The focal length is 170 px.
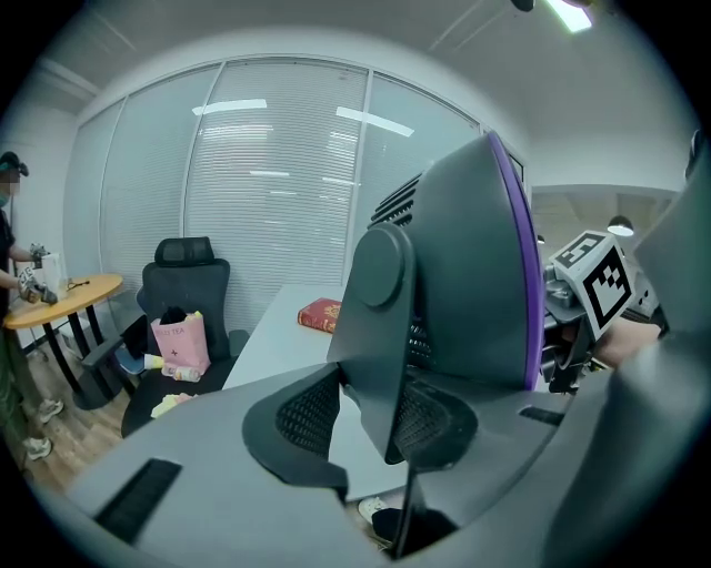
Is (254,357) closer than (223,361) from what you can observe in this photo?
Yes

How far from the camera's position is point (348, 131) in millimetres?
860

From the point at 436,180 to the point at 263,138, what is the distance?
1.24 metres

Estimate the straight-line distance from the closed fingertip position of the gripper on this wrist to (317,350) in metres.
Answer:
0.38

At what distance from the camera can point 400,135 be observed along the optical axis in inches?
37.05

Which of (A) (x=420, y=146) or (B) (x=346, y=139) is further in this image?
(A) (x=420, y=146)

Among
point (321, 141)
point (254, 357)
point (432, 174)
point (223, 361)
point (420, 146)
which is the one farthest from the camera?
point (420, 146)

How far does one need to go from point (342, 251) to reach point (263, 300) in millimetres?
613

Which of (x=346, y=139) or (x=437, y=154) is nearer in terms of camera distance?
(x=346, y=139)

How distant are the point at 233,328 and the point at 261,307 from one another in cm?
28.2

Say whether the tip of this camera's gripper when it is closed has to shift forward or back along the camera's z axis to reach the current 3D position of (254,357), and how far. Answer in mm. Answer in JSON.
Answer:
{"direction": "forward", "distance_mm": 263}

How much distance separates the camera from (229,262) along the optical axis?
0.91 meters

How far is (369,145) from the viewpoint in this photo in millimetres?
921

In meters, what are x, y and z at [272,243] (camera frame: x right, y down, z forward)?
(-0.509, -0.246, 0.950)

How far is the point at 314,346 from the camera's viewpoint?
0.46 m

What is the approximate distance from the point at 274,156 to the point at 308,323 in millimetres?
990

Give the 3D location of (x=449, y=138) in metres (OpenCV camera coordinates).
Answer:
(0.769, -1.205, 1.016)

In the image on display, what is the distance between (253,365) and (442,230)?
1.500ft

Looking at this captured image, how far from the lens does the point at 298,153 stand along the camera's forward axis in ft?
2.74

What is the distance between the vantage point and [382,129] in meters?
0.90

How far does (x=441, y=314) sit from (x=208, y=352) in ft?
3.55

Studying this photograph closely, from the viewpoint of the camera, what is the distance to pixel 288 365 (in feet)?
1.22

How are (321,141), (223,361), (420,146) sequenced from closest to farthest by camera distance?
(223,361)
(321,141)
(420,146)

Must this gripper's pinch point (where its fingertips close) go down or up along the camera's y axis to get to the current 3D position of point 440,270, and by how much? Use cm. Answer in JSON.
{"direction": "up", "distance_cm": 5.9}

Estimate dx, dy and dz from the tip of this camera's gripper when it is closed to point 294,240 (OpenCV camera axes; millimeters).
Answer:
(-383, -321, 868)

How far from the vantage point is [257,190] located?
84.0 centimetres

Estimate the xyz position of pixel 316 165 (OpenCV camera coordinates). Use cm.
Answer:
(-24.4, -72.0, 88.4)
